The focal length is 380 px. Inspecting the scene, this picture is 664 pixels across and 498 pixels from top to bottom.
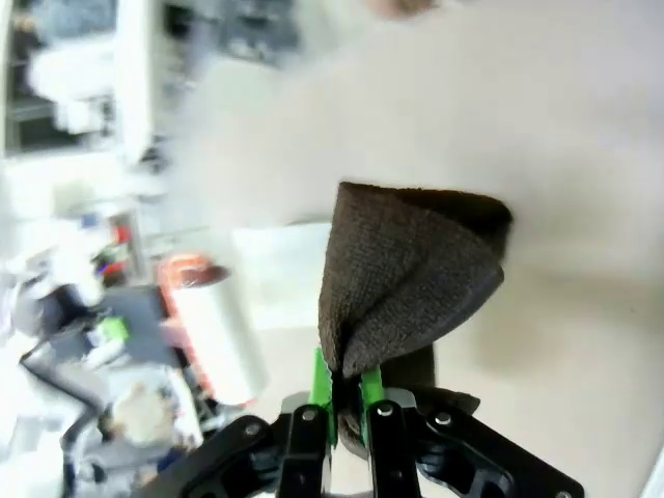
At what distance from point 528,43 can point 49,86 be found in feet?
10.884

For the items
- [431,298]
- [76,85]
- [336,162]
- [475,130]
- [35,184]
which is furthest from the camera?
[35,184]

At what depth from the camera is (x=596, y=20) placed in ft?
0.496

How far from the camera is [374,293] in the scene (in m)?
0.124

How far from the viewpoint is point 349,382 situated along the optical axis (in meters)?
0.123

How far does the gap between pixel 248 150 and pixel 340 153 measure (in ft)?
0.700

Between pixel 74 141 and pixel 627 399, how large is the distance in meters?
5.707

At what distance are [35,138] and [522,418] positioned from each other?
574.6 centimetres

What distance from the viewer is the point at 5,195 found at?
3722mm

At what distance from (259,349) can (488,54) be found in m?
0.568

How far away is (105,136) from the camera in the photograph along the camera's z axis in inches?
158.57

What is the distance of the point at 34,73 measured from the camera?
2.034 meters

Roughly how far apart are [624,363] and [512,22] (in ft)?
0.755

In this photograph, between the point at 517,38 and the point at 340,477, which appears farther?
the point at 340,477

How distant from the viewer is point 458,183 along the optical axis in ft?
0.876

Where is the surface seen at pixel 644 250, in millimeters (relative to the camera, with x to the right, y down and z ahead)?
(178, -3, 164)

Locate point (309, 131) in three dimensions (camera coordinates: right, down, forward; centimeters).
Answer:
(-2.4, -13.6, 40.2)

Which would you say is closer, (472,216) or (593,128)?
(593,128)

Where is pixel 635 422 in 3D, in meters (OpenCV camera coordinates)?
(0.197, 0.109, 0.171)

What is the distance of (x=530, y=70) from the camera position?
0.198 metres

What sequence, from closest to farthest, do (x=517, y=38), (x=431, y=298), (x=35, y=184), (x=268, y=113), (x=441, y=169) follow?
1. (x=431, y=298)
2. (x=517, y=38)
3. (x=441, y=169)
4. (x=268, y=113)
5. (x=35, y=184)

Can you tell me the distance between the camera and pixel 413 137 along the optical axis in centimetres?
29.1

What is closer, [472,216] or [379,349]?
[379,349]
